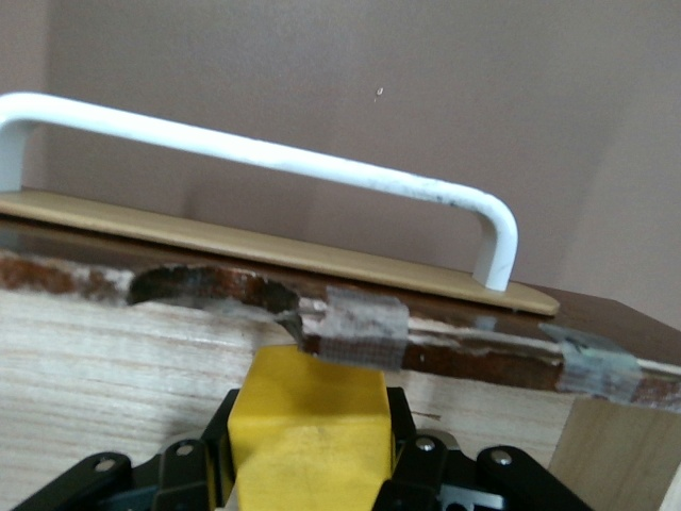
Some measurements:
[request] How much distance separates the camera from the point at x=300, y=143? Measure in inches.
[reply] 10.1 in
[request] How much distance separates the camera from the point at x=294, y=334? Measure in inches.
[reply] 4.0 in
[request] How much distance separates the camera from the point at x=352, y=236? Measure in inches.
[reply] 10.8 in
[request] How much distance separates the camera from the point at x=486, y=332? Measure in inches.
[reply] 4.0 in
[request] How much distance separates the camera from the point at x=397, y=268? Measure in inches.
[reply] 5.2 in
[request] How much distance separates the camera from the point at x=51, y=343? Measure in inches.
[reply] 6.3 in
